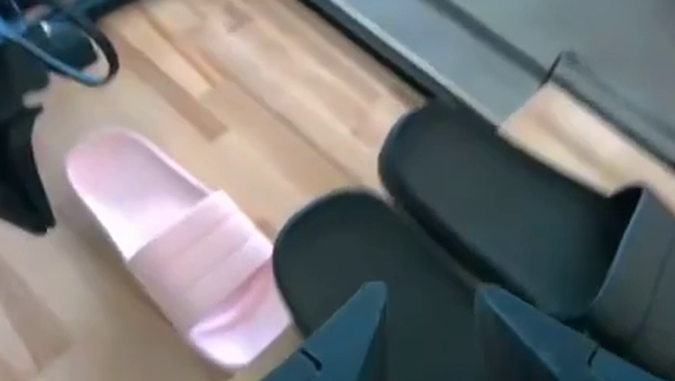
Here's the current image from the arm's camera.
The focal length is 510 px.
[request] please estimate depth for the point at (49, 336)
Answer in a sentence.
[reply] The estimated depth of the point at (49, 336) from the camera is 41.9cm.
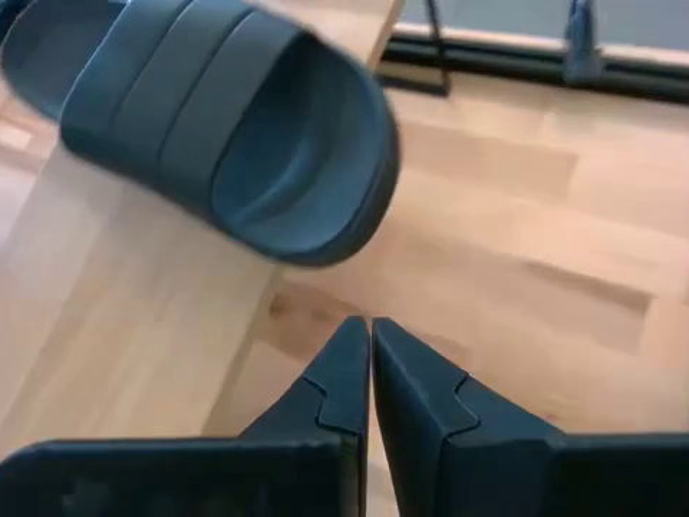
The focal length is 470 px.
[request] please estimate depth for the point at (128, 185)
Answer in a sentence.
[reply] The estimated depth of the point at (128, 185) from the camera is 28.3cm.
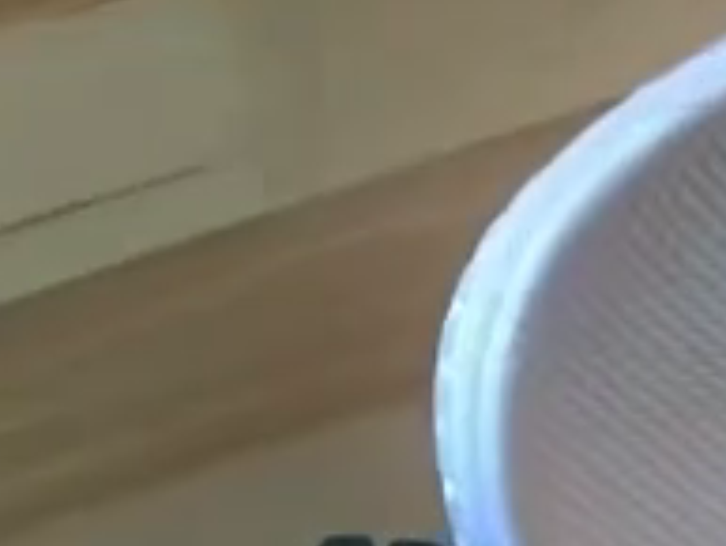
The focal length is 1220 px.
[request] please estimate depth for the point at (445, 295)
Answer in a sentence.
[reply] The estimated depth of the point at (445, 295) from the camera is 12.2cm.
